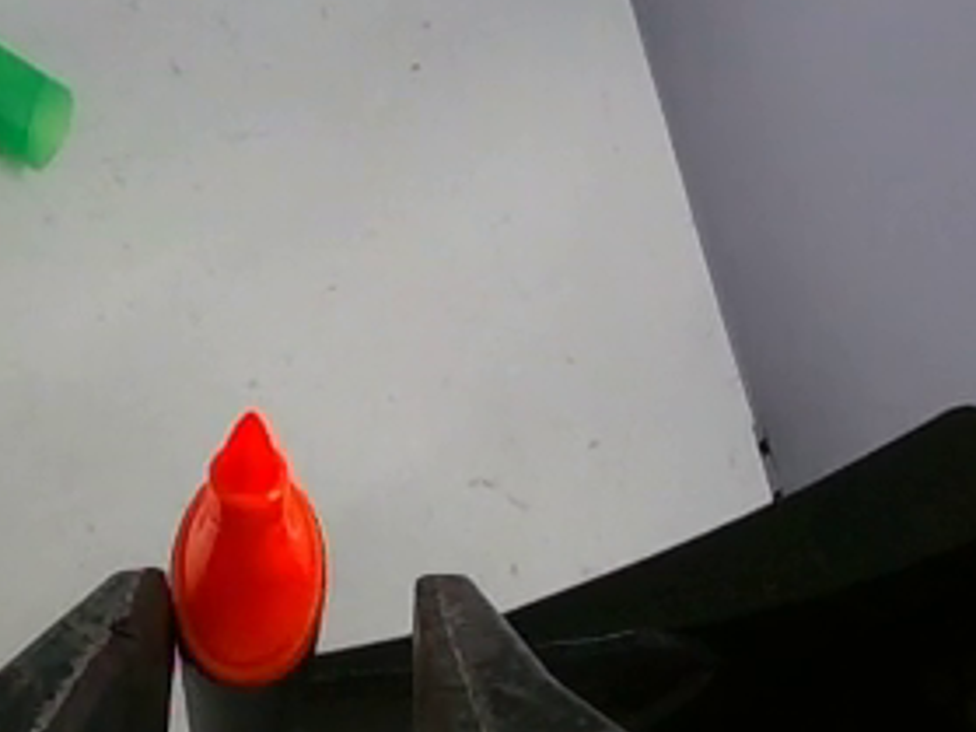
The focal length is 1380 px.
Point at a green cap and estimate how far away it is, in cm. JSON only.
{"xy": [19, 110], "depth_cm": 37.2}
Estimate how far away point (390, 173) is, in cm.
50.9
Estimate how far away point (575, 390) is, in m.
0.58
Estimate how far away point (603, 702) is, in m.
0.21
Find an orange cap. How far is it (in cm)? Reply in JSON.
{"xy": [250, 541], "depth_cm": 14.0}
